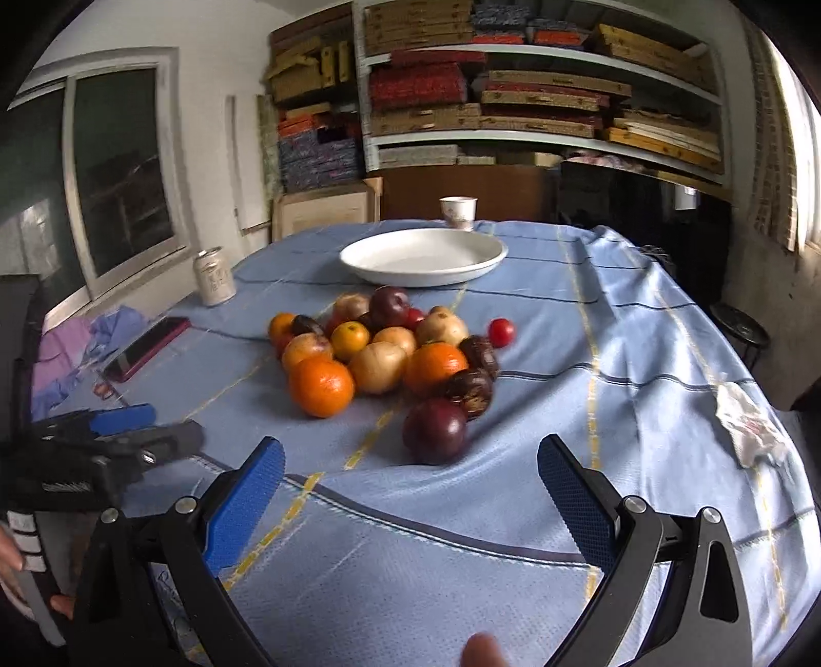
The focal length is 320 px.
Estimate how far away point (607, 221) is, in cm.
110.6
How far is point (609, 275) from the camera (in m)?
0.435
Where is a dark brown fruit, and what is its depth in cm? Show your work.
Location: (434, 429)
Edges: (433, 398), (435, 464)
Span in pixels = sqrt((435 - 433)^2 + (464 - 398)^2) = 66 px
True span: about 3.9 cm
Distance from the camera = focal length * true span / span in pixels = 320 * 3.9 / 66 = 18.9 cm
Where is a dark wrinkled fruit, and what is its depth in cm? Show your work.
Location: (477, 348)
Edges: (469, 336), (495, 378)
Span in pixels = sqrt((495 - 469)^2 + (378 - 336)^2) = 49 px
True span: about 3.8 cm
Distance from the camera = focal length * true span / span in pixels = 320 * 3.8 / 49 = 24.8 cm
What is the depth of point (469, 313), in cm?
35.4
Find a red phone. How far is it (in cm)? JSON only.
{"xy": [167, 330], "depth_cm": 37.8}
